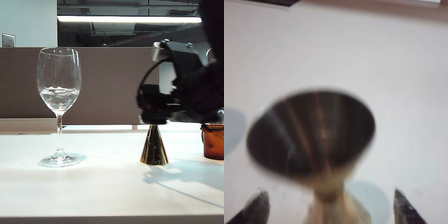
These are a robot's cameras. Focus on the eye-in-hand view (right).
The distance of the surface at column 260, row 38 from the surface at column 337, row 50 is about 143 mm.
Between the surface at column 436, row 87 and the surface at column 261, row 110, the distance is 220 mm.
The segment joining the surface at column 242, row 87 and the surface at column 439, row 176 has a length of 256 mm.
From the viewpoint of this photo, the surface at column 439, row 176 is 183 mm away.
The surface at column 436, row 87 is at a depth of 267 mm.
Between the surface at column 261, row 110 and the surface at column 284, row 180, the lens is nearest to the surface at column 284, row 180.
